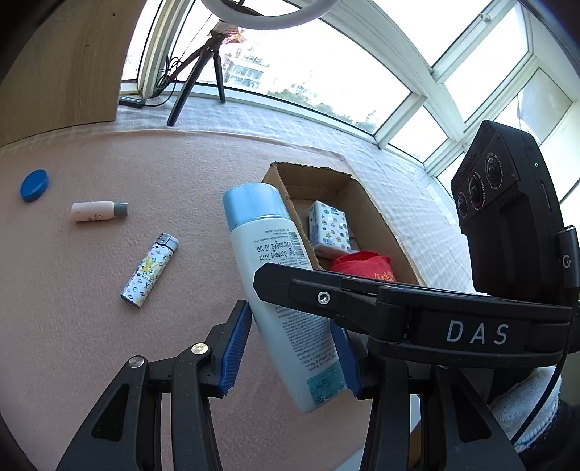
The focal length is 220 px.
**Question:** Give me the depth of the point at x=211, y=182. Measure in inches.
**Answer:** 11.3 inches

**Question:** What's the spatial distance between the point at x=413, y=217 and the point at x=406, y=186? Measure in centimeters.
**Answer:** 22.6 centimeters

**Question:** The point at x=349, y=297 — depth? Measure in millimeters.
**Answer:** 70 millimeters

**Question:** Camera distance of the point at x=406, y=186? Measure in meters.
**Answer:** 0.768 meters

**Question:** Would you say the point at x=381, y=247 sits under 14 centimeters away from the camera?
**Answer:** No

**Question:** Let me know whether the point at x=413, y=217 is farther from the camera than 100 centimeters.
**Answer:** No

